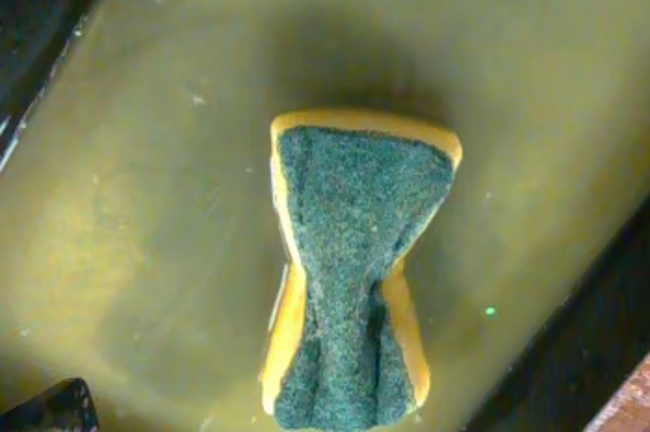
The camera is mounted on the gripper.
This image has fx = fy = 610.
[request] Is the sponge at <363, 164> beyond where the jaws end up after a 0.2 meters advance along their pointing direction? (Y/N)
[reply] N
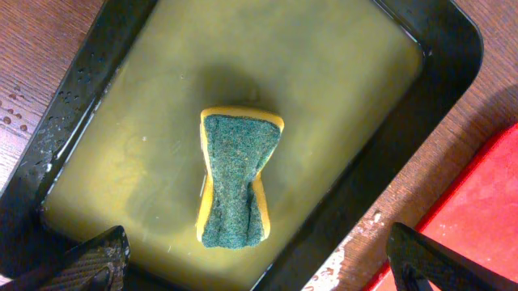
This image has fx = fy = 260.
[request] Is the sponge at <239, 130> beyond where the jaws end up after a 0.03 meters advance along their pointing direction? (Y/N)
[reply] Y
